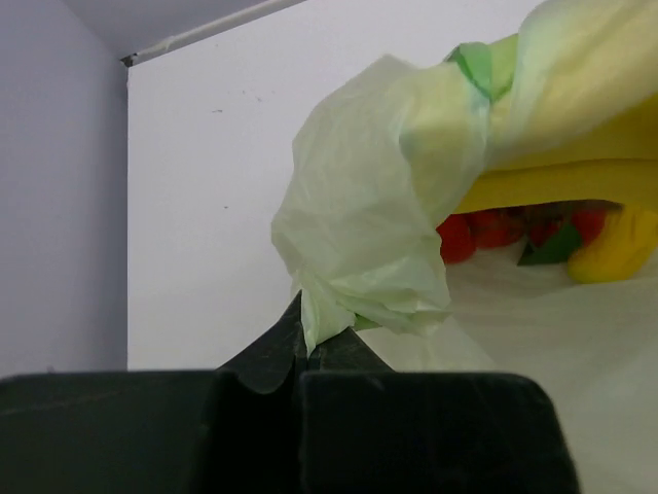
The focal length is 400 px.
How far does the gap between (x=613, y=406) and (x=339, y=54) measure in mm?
442

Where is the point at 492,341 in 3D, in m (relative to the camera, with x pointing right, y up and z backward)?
(0.131, -0.072, -0.325)

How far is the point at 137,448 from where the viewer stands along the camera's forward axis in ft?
0.097

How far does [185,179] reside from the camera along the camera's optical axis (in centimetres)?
47.1

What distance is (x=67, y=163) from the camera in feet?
1.492

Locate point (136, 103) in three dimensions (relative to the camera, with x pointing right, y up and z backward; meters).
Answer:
(-0.266, 0.202, -0.541)

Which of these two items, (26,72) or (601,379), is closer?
(601,379)

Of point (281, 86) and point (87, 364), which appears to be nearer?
point (87, 364)

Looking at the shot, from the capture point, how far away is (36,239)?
1.282ft

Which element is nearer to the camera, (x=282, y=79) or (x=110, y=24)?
(x=282, y=79)

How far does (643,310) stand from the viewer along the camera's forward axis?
0.305 metres

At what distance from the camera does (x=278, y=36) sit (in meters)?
0.517

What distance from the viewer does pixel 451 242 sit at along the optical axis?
1.017ft

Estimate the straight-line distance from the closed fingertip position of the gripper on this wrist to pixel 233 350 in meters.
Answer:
0.260

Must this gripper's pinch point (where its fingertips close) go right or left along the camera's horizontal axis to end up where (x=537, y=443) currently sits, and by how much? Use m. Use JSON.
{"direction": "right", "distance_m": 0.021}

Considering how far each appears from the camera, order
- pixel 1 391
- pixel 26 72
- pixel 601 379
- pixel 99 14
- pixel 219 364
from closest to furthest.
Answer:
1. pixel 1 391
2. pixel 601 379
3. pixel 219 364
4. pixel 26 72
5. pixel 99 14

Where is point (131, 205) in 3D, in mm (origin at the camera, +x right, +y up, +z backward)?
(-240, 57, -478)

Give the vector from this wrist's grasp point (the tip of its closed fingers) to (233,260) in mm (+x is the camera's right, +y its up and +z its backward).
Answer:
(-96, 8, -266)

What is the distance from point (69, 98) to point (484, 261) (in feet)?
1.681

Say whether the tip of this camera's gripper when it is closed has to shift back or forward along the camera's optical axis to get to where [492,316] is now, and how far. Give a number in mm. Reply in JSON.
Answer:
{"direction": "forward", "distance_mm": 182}

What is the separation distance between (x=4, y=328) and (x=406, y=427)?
1.384 feet

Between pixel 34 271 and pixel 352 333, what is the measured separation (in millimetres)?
402

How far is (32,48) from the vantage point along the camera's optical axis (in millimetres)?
449

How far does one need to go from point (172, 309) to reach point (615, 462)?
1.306ft

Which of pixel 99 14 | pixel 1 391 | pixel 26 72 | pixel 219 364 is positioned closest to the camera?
pixel 1 391

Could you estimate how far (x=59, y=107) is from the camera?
46.5cm

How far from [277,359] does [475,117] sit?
92 mm
